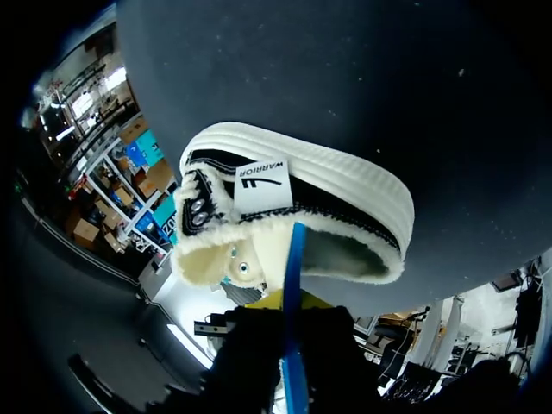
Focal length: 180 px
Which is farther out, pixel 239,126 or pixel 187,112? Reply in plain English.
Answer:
Pixel 187,112 is the farther one.
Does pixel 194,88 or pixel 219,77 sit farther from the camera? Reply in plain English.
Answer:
Probably pixel 194,88.
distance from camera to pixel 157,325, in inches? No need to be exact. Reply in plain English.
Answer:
It's roughly 113 inches from the lens.
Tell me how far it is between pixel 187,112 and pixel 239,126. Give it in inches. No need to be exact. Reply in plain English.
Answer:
Roughly 4 inches.
